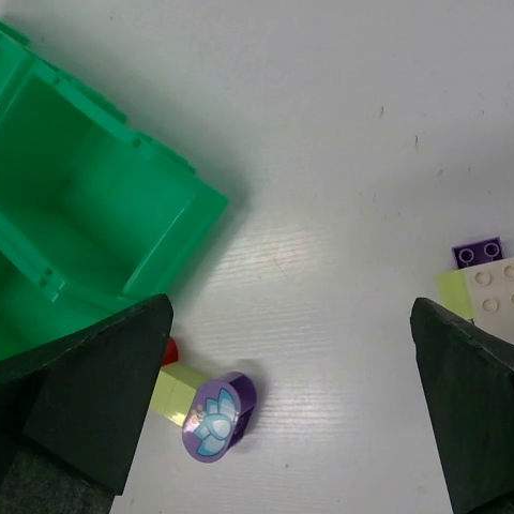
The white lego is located 0.16 metres from the end effector's fingertips.
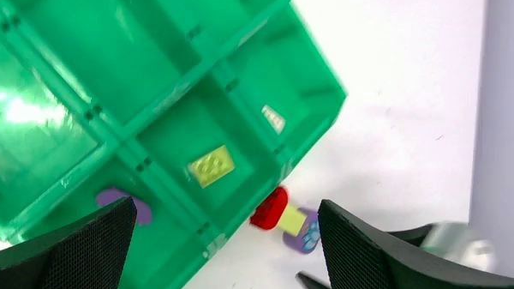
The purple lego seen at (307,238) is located 0.34 metres from the end effector's fingertips.
